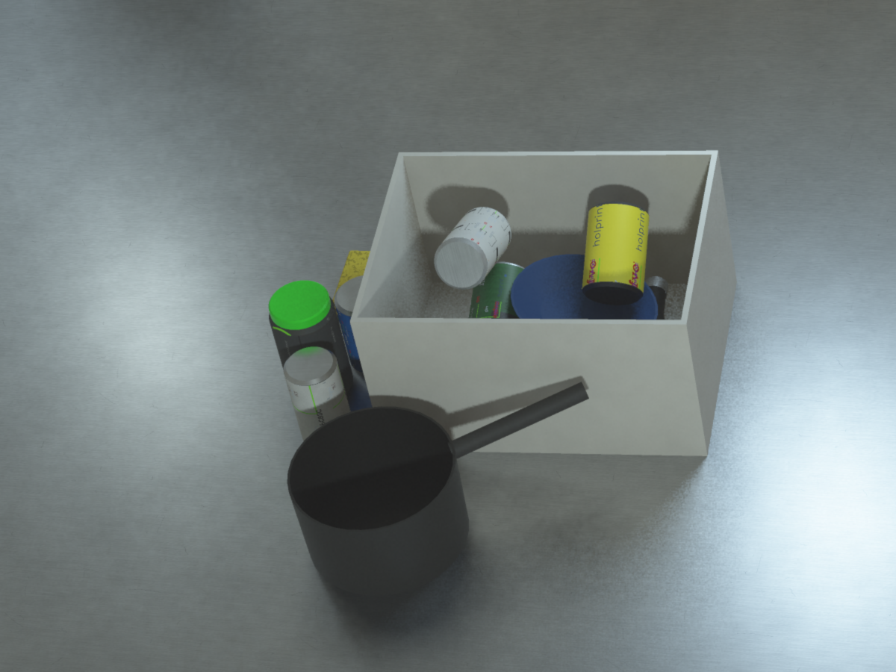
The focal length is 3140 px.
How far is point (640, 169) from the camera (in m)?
3.829
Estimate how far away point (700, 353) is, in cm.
368.5
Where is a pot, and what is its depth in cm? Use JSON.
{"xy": [392, 493], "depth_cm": 377.6}
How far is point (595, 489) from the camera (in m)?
3.730
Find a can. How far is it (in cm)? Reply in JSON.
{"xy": [615, 253], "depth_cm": 377.1}
